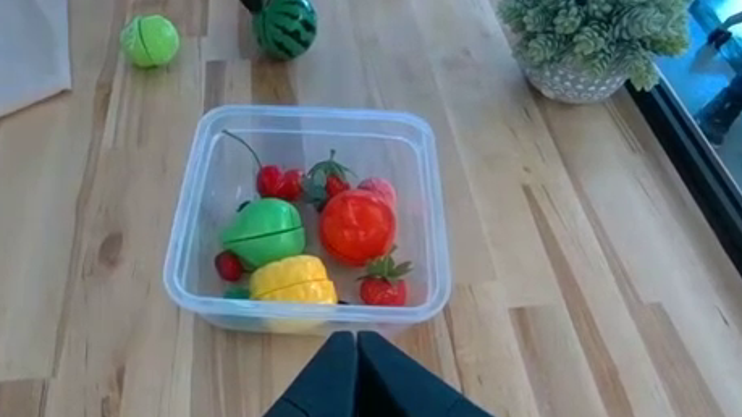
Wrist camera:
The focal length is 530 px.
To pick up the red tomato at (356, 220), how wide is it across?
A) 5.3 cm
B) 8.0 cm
A)
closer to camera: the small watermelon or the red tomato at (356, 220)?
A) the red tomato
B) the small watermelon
A)
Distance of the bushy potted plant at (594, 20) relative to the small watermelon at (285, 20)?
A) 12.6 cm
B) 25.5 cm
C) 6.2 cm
B)
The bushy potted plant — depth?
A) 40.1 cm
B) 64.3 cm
A)
